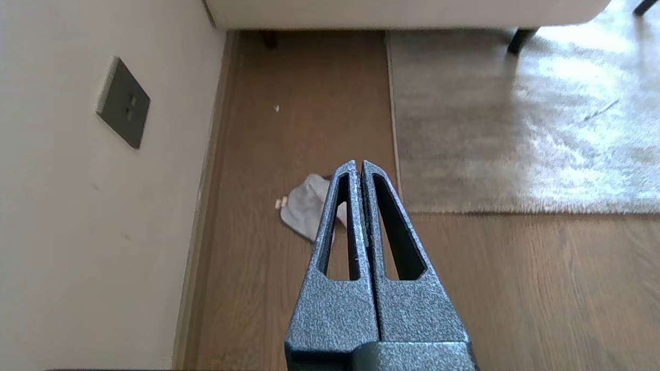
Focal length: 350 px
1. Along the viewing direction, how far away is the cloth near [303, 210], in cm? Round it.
approx. 74 centimetres
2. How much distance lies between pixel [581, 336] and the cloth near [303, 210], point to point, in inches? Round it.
approx. 23 inches
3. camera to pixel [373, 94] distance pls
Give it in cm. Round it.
approx. 88 centimetres
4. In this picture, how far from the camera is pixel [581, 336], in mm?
approx. 654 millimetres
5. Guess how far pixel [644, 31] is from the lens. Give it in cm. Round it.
approx. 96 centimetres
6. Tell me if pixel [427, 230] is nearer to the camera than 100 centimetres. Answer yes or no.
yes
